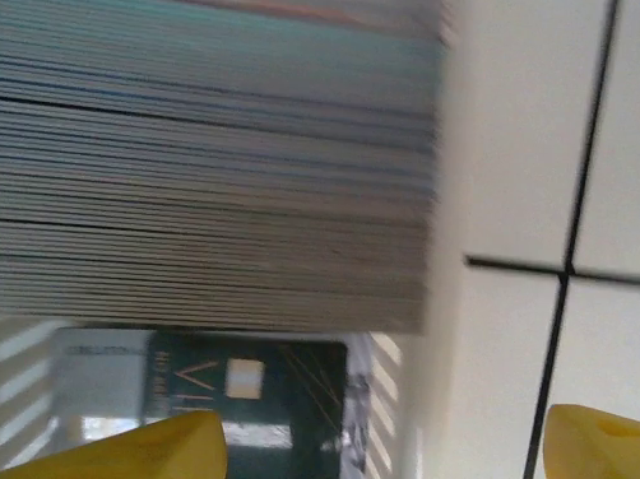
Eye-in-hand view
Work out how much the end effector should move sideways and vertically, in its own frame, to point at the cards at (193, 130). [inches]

1.2 inches left; 2.1 inches up

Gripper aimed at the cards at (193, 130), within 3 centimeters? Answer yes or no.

no

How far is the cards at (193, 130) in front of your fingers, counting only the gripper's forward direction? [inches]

0.6 inches

